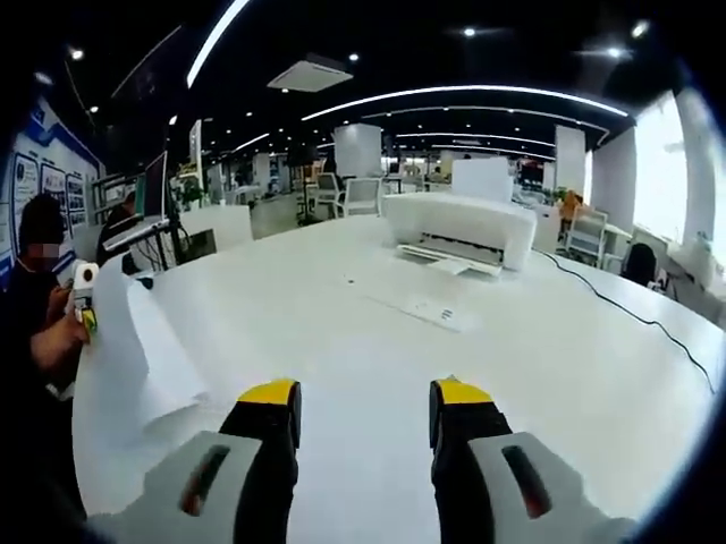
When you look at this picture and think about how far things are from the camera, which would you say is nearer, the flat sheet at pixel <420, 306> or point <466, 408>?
point <466, 408>
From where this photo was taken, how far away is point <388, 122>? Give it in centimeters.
519.4
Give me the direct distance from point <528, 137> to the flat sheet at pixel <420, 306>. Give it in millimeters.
6431
